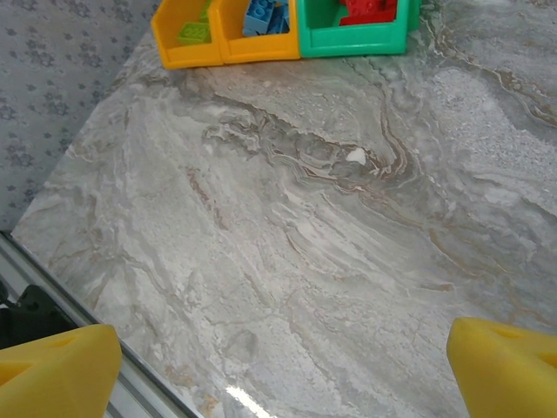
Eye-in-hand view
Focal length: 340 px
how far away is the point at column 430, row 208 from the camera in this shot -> ~29.9 centimeters.
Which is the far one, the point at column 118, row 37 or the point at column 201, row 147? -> The point at column 118, row 37.
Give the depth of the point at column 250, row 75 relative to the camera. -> ~47.4 centimeters.
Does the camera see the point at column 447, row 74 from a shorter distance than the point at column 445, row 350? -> No.
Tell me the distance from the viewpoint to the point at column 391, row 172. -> ~32.8 centimeters.
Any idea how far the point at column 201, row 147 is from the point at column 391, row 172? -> ~25.4 centimeters.
